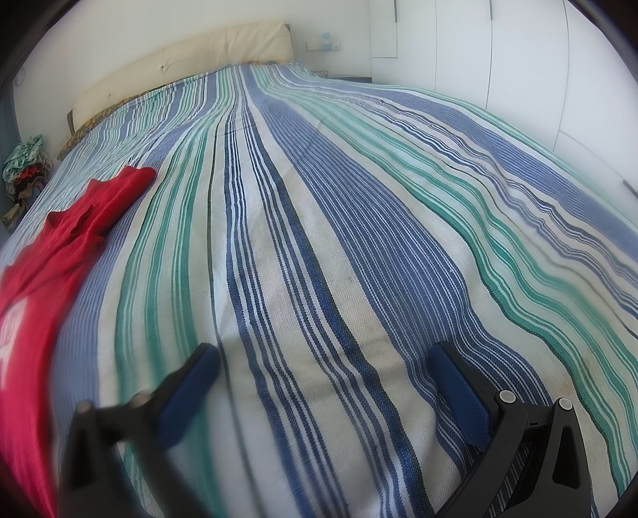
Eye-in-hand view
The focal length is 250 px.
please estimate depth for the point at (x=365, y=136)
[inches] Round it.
9 inches
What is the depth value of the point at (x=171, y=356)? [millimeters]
87 millimeters
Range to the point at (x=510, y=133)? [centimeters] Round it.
20 centimeters
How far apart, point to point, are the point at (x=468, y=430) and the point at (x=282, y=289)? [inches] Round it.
4 inches
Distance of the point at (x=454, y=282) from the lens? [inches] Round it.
4 inches
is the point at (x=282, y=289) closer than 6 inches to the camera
yes
